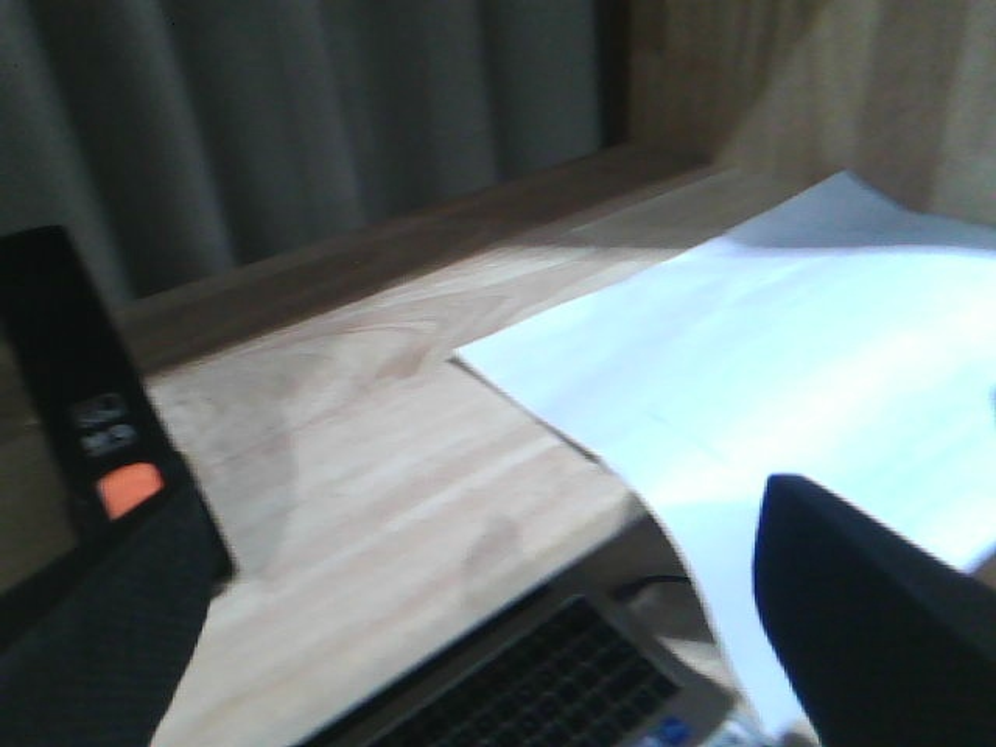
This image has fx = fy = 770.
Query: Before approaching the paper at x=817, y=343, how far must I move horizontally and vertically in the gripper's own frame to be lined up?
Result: right 0.154 m / down 0.054 m
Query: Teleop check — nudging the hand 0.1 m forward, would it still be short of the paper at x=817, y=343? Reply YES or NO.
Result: YES
